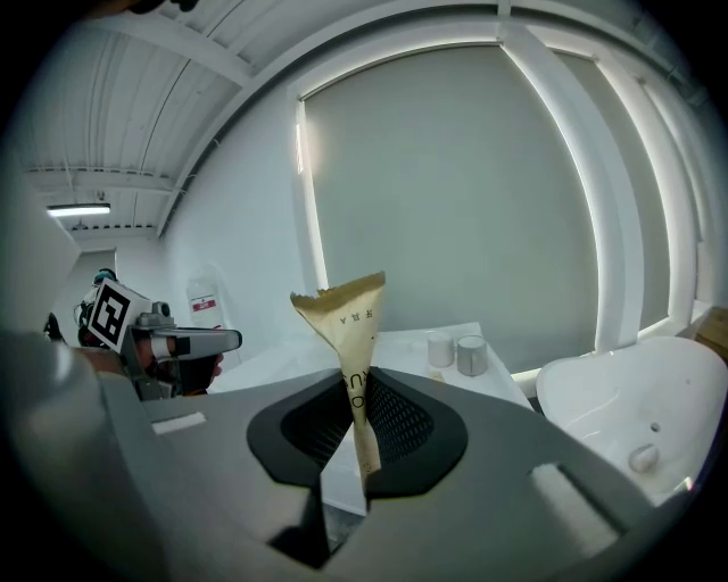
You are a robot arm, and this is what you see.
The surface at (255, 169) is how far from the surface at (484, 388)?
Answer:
160.7 centimetres
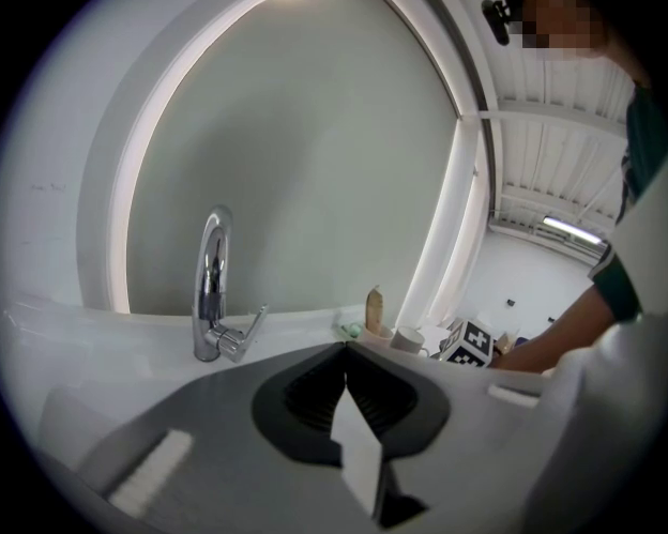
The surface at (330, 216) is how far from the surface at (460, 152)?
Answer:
140.9 centimetres
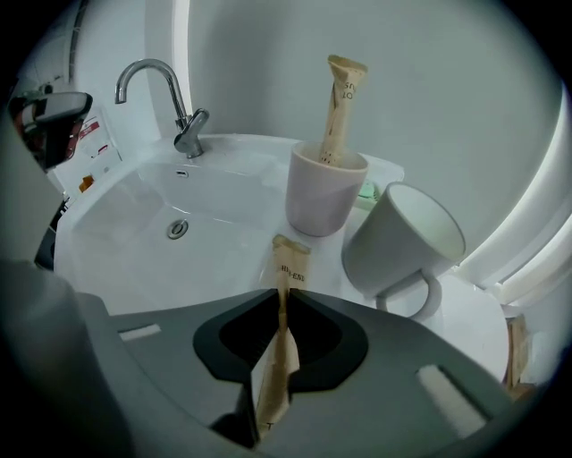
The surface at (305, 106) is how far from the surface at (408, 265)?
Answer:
43.7 centimetres
